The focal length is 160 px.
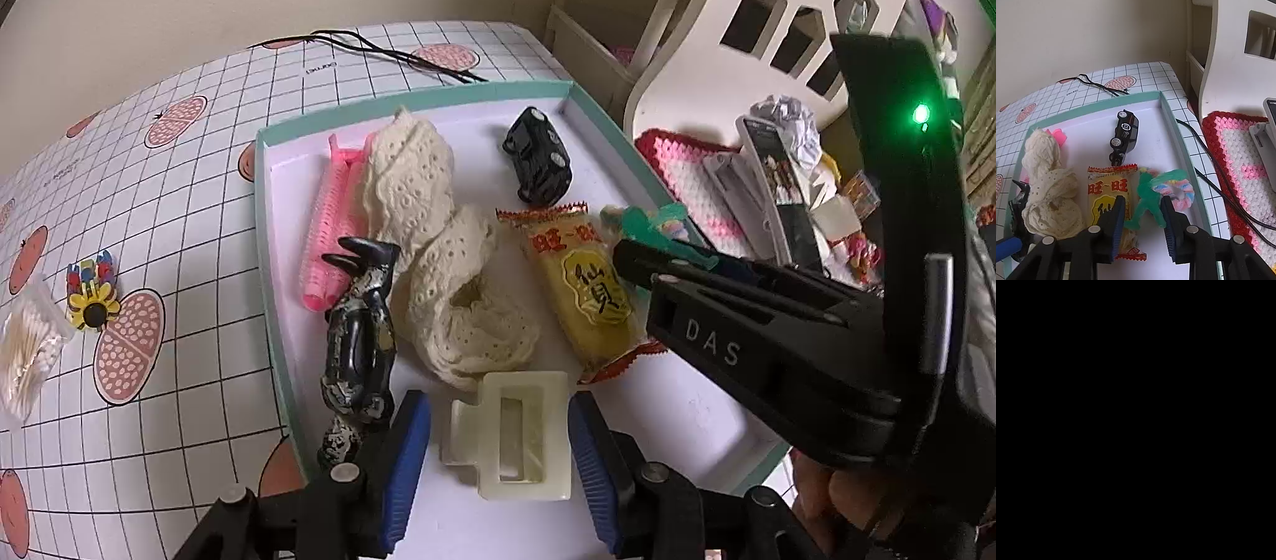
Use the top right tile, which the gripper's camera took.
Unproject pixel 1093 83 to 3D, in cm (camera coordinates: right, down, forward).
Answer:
(-9.3, -12.7, 32.0)

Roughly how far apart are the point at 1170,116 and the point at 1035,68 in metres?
0.498

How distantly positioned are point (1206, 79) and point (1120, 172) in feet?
0.528

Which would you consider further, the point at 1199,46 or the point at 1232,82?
the point at 1199,46

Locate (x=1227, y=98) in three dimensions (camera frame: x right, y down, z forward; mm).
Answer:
(137, -67, 203)

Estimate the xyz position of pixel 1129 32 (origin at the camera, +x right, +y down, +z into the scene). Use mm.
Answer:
(-22, -311, 369)

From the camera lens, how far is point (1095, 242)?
6.7cm

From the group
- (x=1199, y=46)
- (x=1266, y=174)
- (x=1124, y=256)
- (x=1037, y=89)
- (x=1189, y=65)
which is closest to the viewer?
(x=1124, y=256)

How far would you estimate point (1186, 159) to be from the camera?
6.02 inches

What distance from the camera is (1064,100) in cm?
31.8

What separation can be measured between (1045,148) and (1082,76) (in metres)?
0.304

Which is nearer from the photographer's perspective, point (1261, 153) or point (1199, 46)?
point (1261, 153)

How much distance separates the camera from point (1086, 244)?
61mm

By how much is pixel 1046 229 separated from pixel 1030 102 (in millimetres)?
383

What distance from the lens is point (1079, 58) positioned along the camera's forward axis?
0.417 metres

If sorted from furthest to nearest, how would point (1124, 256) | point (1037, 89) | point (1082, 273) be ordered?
1. point (1037, 89)
2. point (1124, 256)
3. point (1082, 273)

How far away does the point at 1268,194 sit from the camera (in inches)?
5.49

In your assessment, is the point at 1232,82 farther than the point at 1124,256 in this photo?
Yes

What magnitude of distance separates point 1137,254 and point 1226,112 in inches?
8.95

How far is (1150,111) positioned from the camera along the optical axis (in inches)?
9.30

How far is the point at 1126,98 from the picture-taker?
227mm

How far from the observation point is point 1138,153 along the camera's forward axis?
0.628 ft

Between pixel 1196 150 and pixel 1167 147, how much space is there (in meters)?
0.038
